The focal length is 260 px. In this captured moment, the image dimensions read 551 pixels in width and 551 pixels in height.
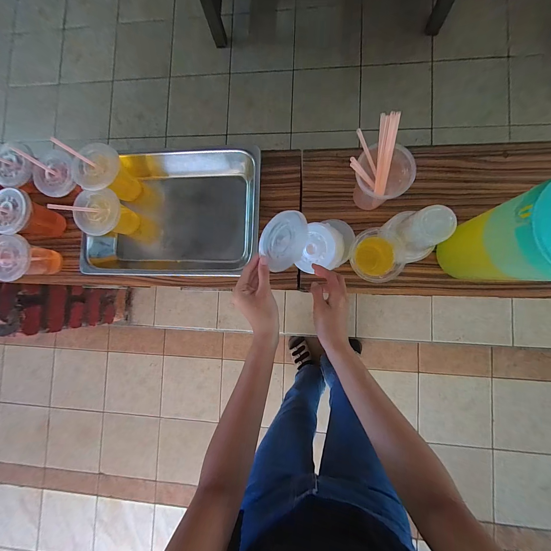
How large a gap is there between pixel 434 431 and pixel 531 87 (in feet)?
4.821

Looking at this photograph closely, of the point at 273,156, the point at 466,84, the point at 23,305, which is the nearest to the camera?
the point at 273,156

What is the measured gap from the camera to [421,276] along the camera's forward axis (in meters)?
0.508

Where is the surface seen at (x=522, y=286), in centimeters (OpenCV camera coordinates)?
(45.8, 2.1, 48.2)

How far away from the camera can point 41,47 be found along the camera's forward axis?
123.4 cm

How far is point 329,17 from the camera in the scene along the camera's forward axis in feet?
3.735

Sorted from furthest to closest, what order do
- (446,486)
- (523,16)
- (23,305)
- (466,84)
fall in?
1. (523,16)
2. (466,84)
3. (23,305)
4. (446,486)

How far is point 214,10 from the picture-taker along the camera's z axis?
1059 millimetres

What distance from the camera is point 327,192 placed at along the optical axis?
543 mm

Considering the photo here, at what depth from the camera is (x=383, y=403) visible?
343mm

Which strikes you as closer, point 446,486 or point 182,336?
point 446,486

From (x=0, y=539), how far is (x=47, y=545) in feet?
0.674

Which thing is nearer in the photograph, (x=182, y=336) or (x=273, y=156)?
(x=273, y=156)

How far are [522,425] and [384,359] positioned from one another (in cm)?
60.3

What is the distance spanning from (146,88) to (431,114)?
1.284 meters

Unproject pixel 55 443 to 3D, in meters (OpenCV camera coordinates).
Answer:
(-1.028, 0.782, 1.212)

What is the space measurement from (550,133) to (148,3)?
5.872 ft

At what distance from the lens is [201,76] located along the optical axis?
122.3cm

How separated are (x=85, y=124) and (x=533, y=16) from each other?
2.111 meters

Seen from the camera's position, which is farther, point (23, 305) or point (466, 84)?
point (466, 84)

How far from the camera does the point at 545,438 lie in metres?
1.067

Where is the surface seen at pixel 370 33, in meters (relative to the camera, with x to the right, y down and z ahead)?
(0.410, -1.044, 1.119)

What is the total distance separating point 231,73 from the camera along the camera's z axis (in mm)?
1190
